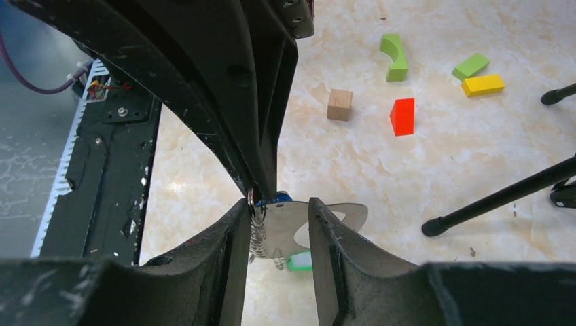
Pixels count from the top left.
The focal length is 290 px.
**Sweeping the red block at 402,117 closer to the blue tag at 277,199: fingers go on which side of the red block at 402,117, left or right, in the camera view?**
right

**If a line-scan sensor read this frame column by column starting from the right edge, which would it capture first, the blue tag at 277,199 or the red block at 402,117?**
the red block

**If the lens is focused on the blue tag at 277,199, should I tell the photographer to turn the focus nearer or farther to sharpen the wooden cube at 339,104?**
farther

**A laser rangefinder at the camera fires one pulse that strikes both the blue tag at 277,199 and the red block at 402,117. Does the reflection off the blue tag at 277,199 come back earlier?**
yes

